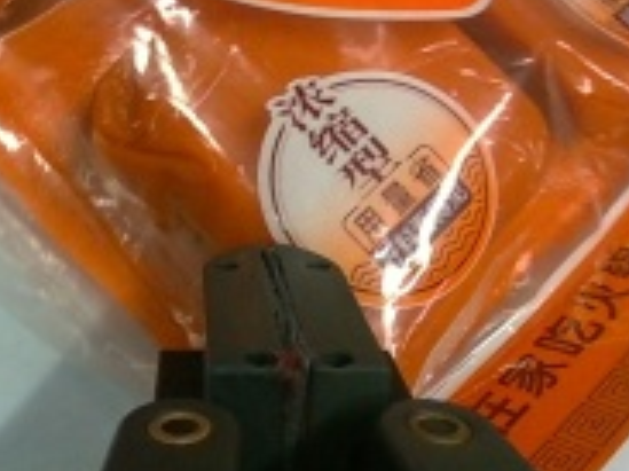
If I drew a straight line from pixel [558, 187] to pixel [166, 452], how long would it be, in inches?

2.8 in or so.

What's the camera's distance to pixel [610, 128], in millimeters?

Close to 120 mm.

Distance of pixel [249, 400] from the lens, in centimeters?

Pixel [249, 400] sits about 7.4 cm away.

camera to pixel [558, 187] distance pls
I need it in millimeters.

It's about 112 mm away.

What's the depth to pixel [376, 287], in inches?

About 3.7 in.

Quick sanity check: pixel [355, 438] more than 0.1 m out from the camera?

No.

